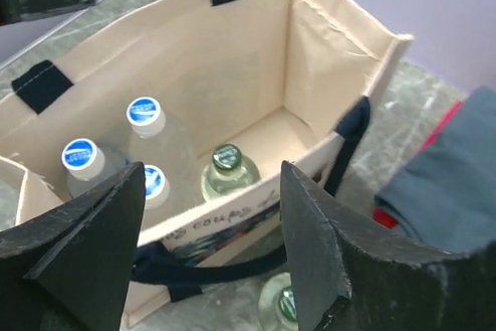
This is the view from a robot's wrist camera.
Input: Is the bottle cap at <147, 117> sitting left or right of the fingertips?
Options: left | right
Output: left
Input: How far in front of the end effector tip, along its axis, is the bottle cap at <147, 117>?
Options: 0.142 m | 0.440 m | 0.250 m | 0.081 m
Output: 0.142 m
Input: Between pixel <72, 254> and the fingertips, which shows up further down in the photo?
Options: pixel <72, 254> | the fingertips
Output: pixel <72, 254>
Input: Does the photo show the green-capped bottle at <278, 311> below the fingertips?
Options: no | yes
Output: yes
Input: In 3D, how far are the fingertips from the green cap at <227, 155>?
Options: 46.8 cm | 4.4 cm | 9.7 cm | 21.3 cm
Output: 21.3 cm
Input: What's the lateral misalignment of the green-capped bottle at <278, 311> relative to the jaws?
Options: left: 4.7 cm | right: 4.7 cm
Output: right: 4.7 cm
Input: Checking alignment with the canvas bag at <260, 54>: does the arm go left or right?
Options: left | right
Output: right
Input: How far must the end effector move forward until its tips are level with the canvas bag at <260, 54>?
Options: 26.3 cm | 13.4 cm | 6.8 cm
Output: 26.3 cm
